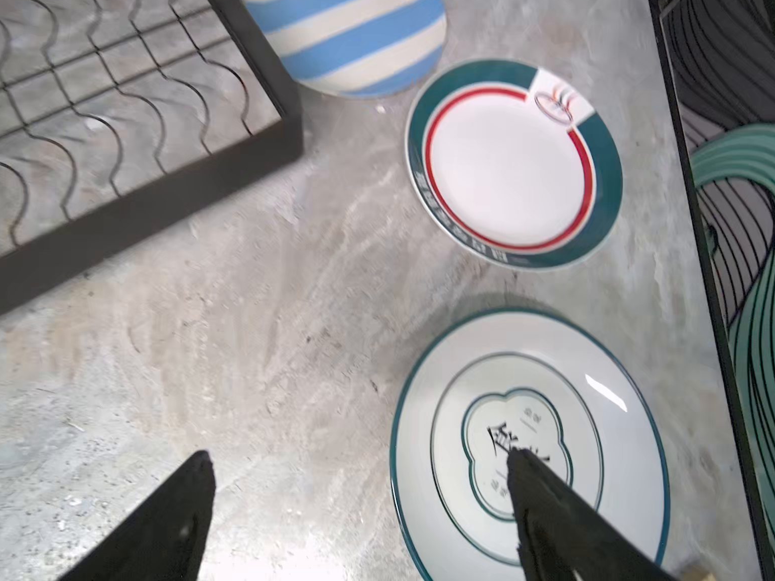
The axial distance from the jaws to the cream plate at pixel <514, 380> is 5.6 in.
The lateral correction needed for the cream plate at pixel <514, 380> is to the right.
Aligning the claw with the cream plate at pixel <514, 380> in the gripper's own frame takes 4.9 in to the right and 4.1 in down.
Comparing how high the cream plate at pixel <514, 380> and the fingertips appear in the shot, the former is higher.
